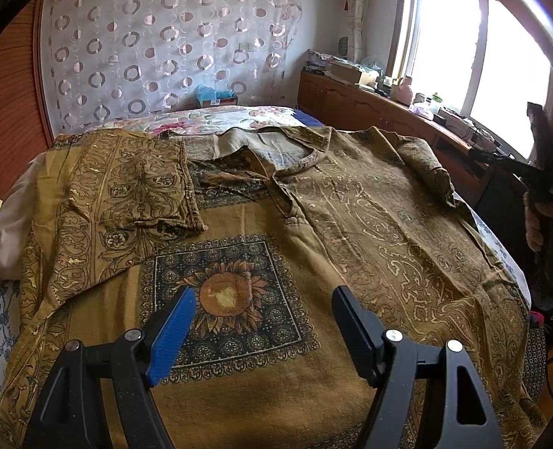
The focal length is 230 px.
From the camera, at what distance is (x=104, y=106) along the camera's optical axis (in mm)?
1302

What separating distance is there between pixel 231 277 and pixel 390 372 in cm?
11.5

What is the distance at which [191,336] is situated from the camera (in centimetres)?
11.2

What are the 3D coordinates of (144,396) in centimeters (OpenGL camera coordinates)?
(-3.5, -4.6, -4.1)

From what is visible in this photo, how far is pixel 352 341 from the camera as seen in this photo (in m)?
0.079

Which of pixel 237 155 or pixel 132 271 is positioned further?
pixel 237 155

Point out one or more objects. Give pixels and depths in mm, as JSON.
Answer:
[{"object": "wooden cabinet", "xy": [376, 105], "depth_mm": 1340}, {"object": "mustard patterned shirt", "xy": [253, 250], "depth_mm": 167}]

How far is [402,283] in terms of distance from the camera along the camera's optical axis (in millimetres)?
161

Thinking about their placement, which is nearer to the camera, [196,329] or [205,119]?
[196,329]

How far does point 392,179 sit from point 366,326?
26.1 cm

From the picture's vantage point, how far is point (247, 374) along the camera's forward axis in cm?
10.2

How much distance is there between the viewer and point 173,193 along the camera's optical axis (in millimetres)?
189

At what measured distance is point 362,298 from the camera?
0.145 metres

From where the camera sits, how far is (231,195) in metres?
0.208

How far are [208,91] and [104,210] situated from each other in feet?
6.242

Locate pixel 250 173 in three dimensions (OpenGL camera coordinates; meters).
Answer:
(-0.027, 0.053, -0.234)

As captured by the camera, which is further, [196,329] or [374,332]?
[196,329]

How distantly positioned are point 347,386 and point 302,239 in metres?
0.110
